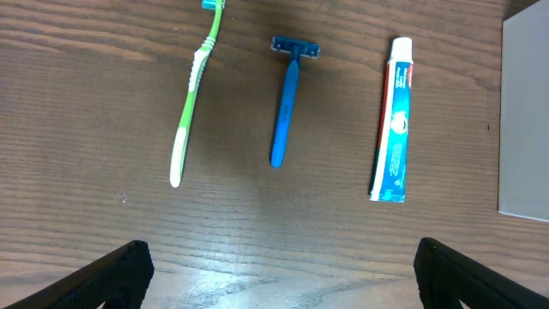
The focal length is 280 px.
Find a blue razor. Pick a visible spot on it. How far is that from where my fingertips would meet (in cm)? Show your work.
Where the fingertips would meet: pixel (274, 254), depth ≈ 9.5 cm
Blue razor: pixel (298, 47), depth ≈ 24.2 cm
Forward = object depth - fingertip depth = 24.2 - 9.5 = 14.7 cm
Right of the fingertips ≈ 1.9 cm
Down from the fingertips ≈ -12.7 cm
Straight-line distance = sqrt(forward^2 + right^2 + down^2) = sqrt(14.7^2 + 1.9^2 + (-12.7)^2) = 19.5 cm
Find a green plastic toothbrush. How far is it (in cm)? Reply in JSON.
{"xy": [177, 158], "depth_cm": 22.8}
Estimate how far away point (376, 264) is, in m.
0.249
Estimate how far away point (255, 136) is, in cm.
24.5
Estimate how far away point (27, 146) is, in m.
0.229
